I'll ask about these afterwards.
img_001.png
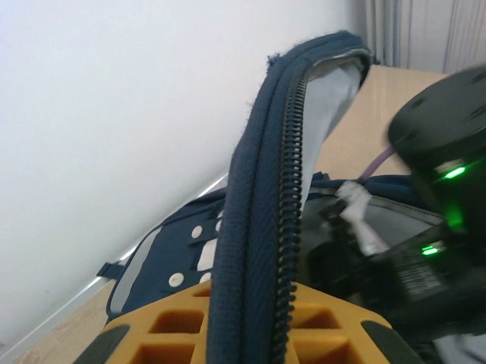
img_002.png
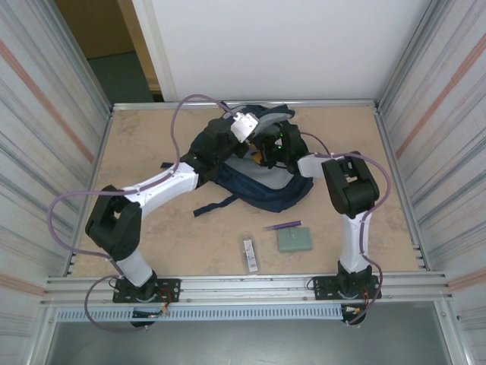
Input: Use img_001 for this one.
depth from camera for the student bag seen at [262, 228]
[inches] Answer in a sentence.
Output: The camera is separated from the student bag seen at [262, 228] by 2.5 inches.
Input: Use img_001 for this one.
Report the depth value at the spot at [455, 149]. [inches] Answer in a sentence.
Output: From where the picture was taken, the spot at [455, 149] is about 4.7 inches away.
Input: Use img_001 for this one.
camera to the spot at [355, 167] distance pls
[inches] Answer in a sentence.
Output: The spot at [355, 167] appears at a camera distance of 17.4 inches.
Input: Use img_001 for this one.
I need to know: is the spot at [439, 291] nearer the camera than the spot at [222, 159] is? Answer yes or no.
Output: yes
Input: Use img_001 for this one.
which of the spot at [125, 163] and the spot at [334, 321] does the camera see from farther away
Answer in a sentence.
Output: Between the spot at [125, 163] and the spot at [334, 321], the greater distance from the camera belongs to the spot at [125, 163].
